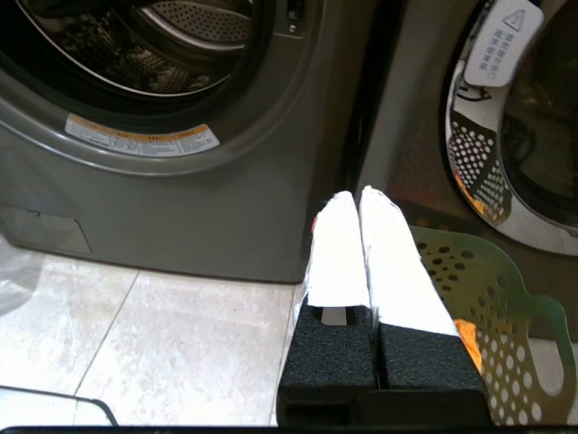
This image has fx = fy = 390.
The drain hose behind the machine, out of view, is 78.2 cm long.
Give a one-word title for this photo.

Laundry

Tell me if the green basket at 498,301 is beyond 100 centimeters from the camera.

No.

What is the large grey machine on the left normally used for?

It is normally used for doing laundry.

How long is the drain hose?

78.2 cm

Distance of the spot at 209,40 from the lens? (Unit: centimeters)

100.7

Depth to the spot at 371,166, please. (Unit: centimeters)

59.8

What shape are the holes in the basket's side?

Round or oval

